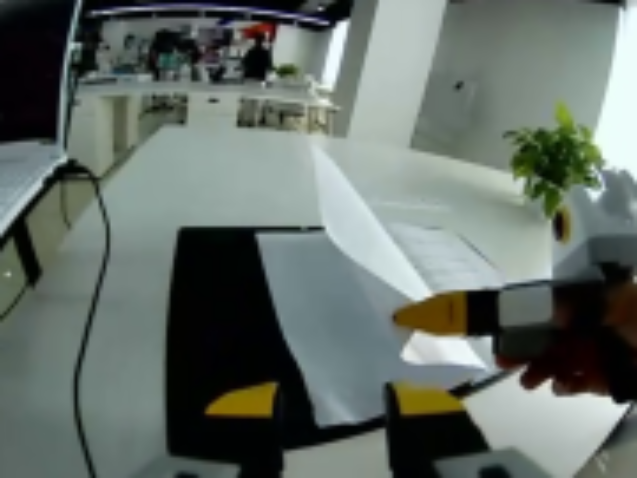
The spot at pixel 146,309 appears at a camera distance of 276 millimetres.
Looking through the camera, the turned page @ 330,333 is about 294 millimetres away.
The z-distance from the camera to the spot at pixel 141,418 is 180 millimetres.
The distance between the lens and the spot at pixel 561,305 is 127 millimetres.
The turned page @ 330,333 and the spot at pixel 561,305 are 213 millimetres apart.
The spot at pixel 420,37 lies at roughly 2477 millimetres from the camera.
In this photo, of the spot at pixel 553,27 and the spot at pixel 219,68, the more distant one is the spot at pixel 219,68.
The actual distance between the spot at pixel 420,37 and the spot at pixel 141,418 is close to 3326 millimetres.
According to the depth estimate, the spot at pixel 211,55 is 3949 millimetres from the camera.
